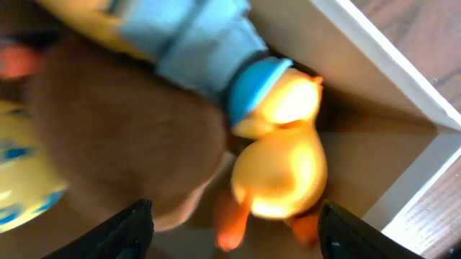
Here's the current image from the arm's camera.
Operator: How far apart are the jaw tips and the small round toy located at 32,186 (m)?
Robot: 0.09 m
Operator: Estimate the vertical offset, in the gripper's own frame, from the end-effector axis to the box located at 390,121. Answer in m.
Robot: up by 0.02 m
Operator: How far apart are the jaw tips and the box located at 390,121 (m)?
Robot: 0.09 m
